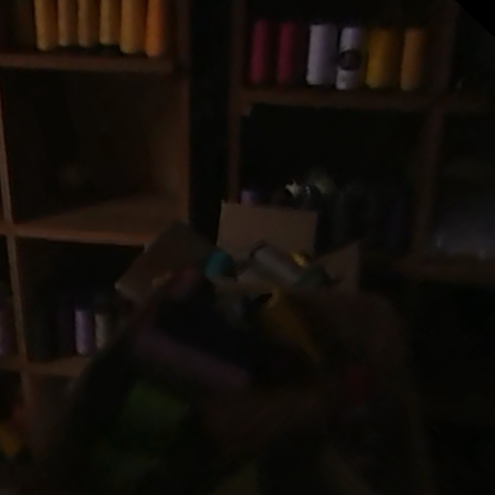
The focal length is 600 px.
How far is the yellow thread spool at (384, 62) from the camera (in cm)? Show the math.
Opposite edges: (384, 28), (380, 88)
Physical span: about 9.4 cm
Span in the image = sqrt((384 - 380)^2 + (88 - 28)^2) = 60 px
Distance from the camera = focal length * physical span / span in the image = 600 * 9.4 / 60 = 94.0 cm
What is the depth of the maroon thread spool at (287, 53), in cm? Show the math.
Opposite edges: (288, 21), (286, 86)
Physical span: about 10.5 cm
Span in the image = sqrt((288 - 286)^2 + (86 - 21)^2) = 65 px
Distance from the camera = focal length * physical span / span in the image = 600 * 10.5 / 65 = 96.9 cm
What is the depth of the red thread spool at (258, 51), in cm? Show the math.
Opposite edges: (262, 19), (257, 84)
Physical span: about 10.8 cm
Span in the image = sqrt((262 - 257)^2 + (84 - 19)^2) = 65 px
Distance from the camera = focal length * physical span / span in the image = 600 * 10.8 / 65 = 99.7 cm
